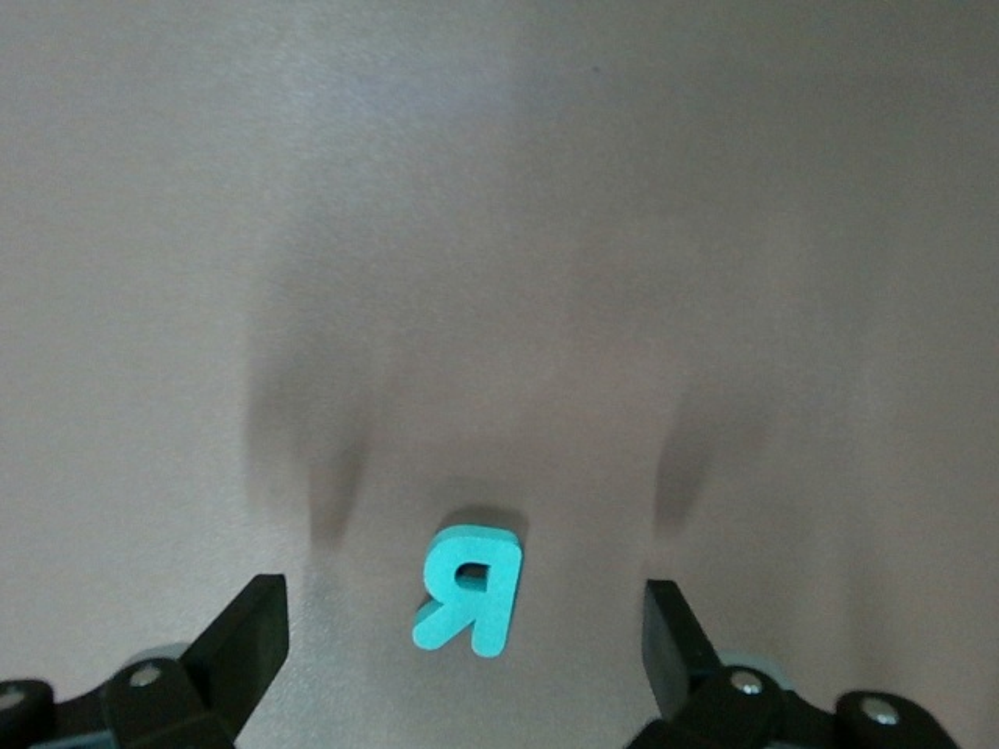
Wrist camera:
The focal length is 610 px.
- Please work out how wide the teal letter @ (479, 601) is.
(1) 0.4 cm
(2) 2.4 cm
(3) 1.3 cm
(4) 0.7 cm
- (2)
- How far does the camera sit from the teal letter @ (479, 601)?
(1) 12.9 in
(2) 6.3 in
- (2)
